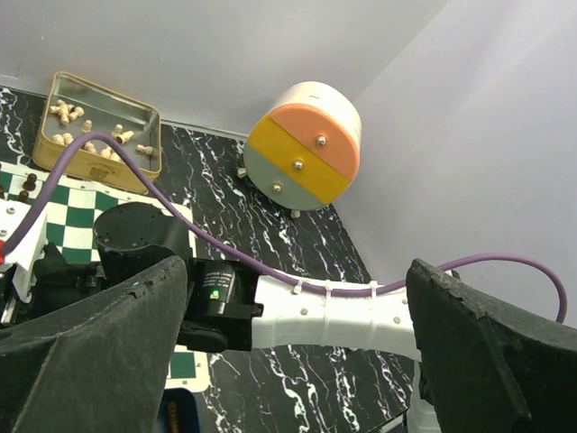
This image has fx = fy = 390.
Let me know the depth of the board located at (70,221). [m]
0.579 m
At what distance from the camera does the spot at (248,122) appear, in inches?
38.6 in
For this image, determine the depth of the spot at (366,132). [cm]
104.3 cm
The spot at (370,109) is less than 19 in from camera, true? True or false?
False
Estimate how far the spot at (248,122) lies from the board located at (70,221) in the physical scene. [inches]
20.4 in
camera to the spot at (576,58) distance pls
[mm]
701 mm
